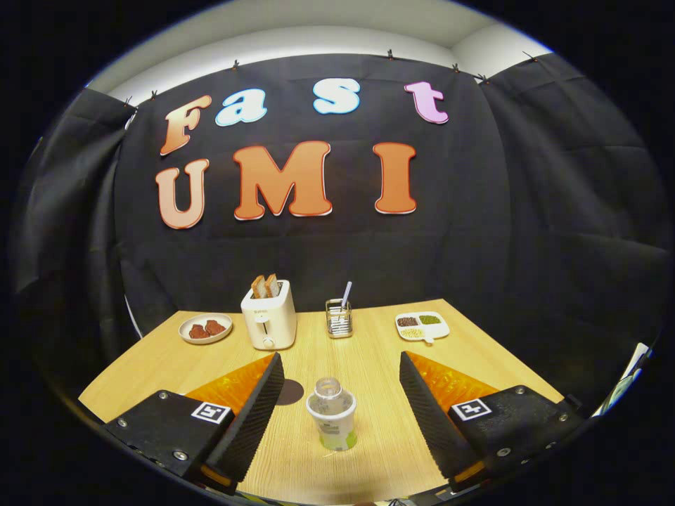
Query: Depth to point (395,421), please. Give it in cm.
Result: 28.0
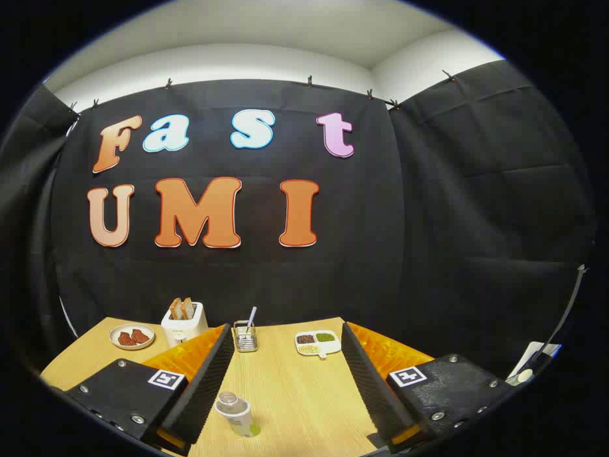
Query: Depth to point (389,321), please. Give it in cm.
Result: 92.3
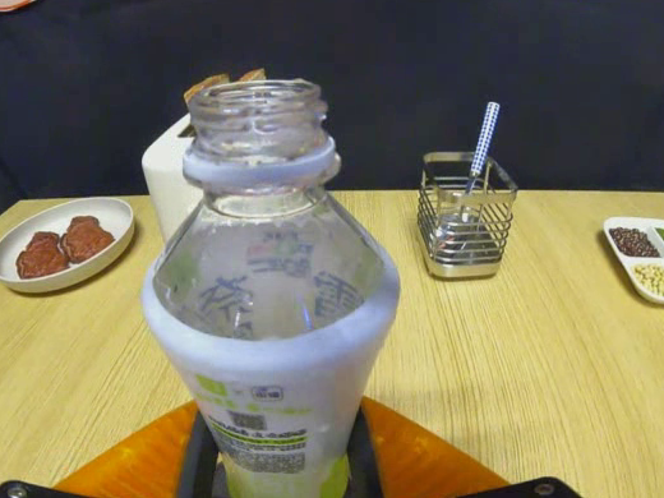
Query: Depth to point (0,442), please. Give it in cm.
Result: 19.8
